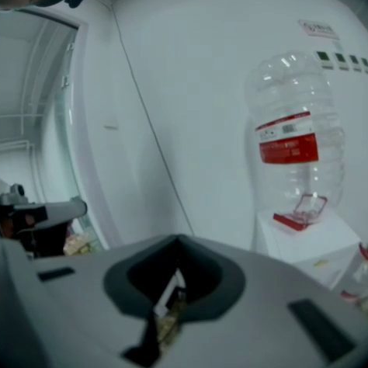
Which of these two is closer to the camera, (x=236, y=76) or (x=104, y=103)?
(x=236, y=76)

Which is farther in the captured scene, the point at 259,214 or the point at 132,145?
the point at 132,145

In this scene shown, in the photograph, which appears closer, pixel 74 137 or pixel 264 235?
pixel 264 235

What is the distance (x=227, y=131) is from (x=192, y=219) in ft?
1.424

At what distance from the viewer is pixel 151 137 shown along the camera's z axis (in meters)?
0.542

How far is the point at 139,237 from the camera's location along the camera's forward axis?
631 mm

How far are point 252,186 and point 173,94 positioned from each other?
526 mm

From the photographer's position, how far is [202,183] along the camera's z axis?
0.515 m

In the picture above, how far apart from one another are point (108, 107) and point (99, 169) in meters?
0.405

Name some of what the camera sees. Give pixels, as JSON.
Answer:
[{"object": "bottle", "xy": [295, 147]}]

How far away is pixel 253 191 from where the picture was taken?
0.445m

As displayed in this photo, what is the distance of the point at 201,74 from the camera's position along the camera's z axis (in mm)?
380

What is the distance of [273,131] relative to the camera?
212 mm

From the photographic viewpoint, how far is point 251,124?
15.02 inches

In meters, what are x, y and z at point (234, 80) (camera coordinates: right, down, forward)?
(0.207, -0.399, 0.349)

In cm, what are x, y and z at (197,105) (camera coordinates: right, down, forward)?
(6.0, -32.3, 42.9)

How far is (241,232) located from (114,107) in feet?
3.264

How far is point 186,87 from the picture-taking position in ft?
1.376
